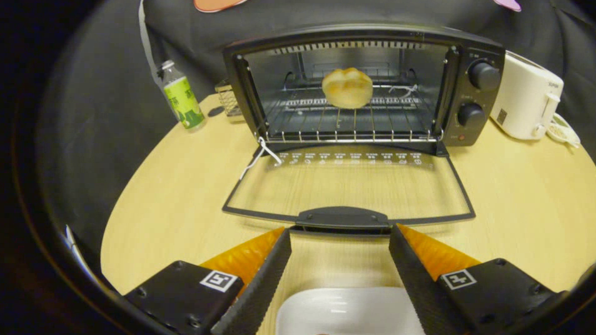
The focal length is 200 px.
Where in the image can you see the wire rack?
(350,122)

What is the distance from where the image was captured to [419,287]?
7.1 centimetres

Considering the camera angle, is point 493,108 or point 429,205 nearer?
point 429,205

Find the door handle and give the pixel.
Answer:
[344,217]

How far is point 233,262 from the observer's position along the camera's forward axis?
4.00 inches

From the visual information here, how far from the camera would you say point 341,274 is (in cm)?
16.9

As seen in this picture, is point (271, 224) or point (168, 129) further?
point (168, 129)

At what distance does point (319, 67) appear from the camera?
38.0 cm

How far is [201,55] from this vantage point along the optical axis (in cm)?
54.6

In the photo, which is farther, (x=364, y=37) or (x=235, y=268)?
(x=364, y=37)

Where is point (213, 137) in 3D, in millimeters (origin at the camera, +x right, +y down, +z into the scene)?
(-184, -70, 411)

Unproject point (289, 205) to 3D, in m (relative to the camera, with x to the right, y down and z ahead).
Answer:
(-0.011, 0.051, 0.239)

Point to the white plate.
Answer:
(322, 323)

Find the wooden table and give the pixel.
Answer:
[528,192]

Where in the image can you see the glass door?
(347,185)

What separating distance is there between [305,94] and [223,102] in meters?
0.18

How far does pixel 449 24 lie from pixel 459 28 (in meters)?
0.04

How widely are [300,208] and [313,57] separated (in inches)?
13.45

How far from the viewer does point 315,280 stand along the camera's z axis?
169 millimetres

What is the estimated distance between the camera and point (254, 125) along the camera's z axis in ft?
0.90

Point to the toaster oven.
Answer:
(366, 87)

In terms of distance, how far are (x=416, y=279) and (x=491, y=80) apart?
0.23 m

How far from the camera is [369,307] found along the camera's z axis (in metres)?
0.13
